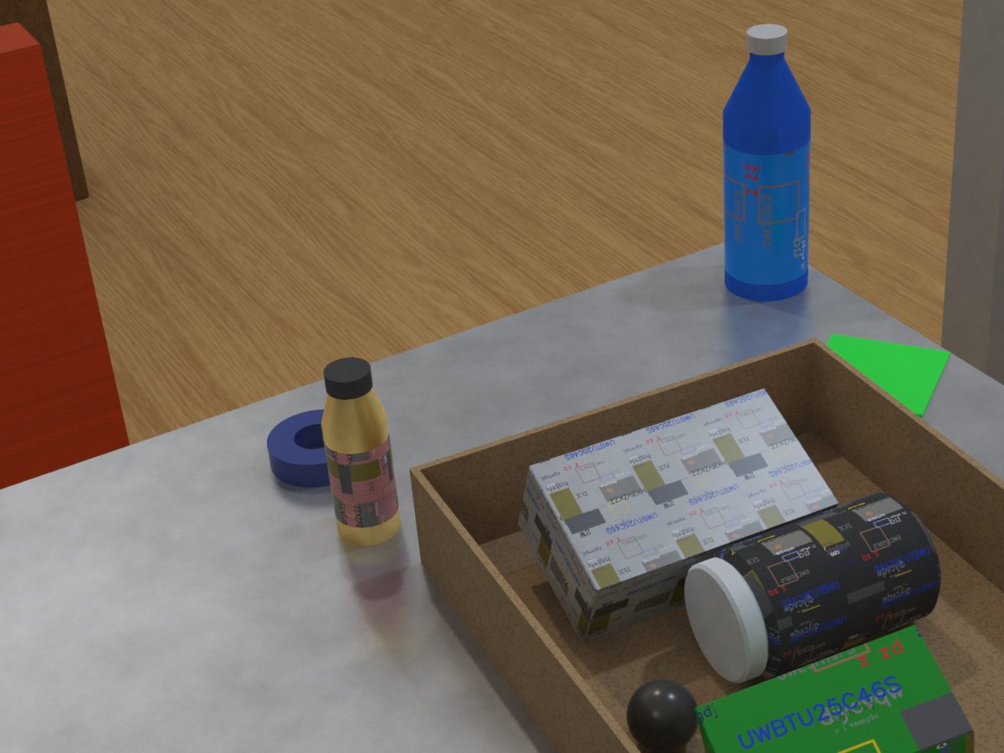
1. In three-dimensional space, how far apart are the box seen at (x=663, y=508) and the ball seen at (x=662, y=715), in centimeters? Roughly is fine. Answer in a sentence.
The distance separating the box seen at (x=663, y=508) and the ball seen at (x=662, y=715) is roughly 14 cm.
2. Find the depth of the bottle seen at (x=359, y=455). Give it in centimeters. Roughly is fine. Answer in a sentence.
The camera sees the bottle seen at (x=359, y=455) at a depth of 112 cm.
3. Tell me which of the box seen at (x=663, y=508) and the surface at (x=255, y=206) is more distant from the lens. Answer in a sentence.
Out of the box seen at (x=663, y=508) and the surface at (x=255, y=206), the one further from the camera is the surface at (x=255, y=206).
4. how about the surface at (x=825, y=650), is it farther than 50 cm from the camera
yes
